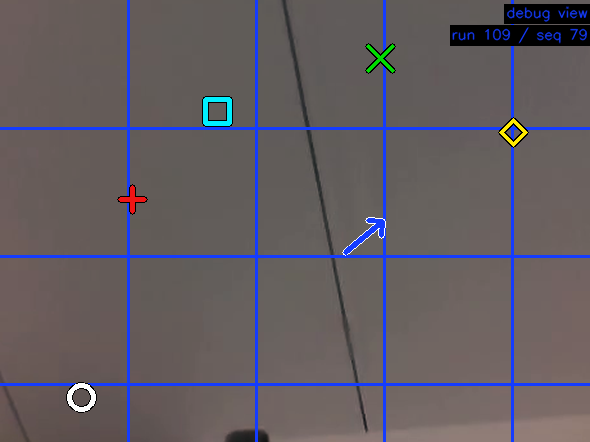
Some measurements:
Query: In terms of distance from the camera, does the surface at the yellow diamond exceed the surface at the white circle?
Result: no
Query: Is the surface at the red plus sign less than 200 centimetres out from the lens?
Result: yes
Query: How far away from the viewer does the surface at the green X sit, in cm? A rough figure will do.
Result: 70 centimetres
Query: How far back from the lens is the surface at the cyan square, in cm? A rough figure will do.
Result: 73 centimetres
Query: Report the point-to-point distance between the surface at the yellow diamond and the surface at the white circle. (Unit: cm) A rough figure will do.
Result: 54 centimetres
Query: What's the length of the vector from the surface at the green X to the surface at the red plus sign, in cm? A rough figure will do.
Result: 27 centimetres
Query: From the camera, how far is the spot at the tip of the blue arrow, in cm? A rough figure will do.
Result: 76 centimetres
